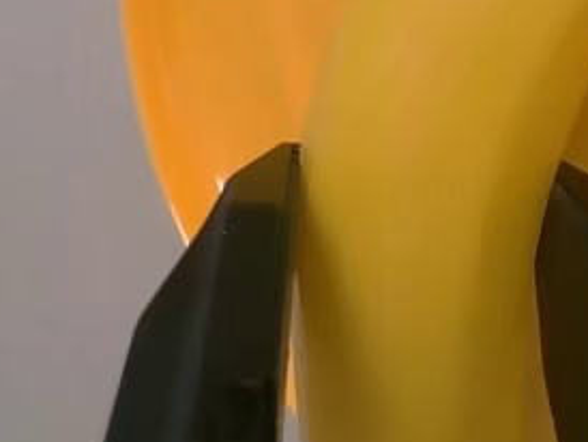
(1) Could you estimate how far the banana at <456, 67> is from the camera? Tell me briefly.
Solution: 9.7 cm from the camera.
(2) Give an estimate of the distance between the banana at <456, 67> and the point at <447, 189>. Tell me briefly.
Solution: 1.5 cm or so.
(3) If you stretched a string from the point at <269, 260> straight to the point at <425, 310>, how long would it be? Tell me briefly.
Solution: ~2.4 cm
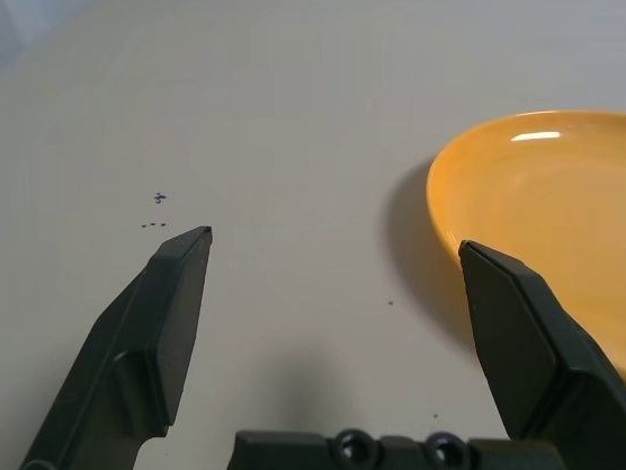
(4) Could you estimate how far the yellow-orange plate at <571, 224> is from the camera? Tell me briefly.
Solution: 22.9 cm from the camera.
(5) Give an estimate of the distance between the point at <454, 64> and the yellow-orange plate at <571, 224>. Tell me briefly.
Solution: 20.4 cm or so.
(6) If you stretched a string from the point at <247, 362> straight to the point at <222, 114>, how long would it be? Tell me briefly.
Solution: ~22.6 cm
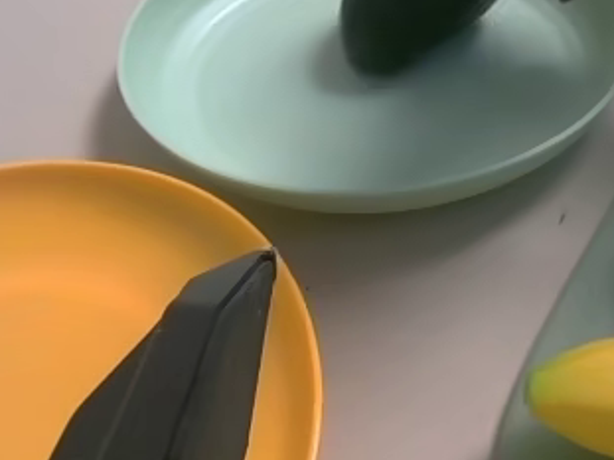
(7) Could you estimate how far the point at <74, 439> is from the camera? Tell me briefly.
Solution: 8.5 cm from the camera.
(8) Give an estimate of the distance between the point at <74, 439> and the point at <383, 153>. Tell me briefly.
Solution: 21.4 cm or so.
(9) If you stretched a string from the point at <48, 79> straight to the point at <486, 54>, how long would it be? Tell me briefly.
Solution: ~18.8 cm
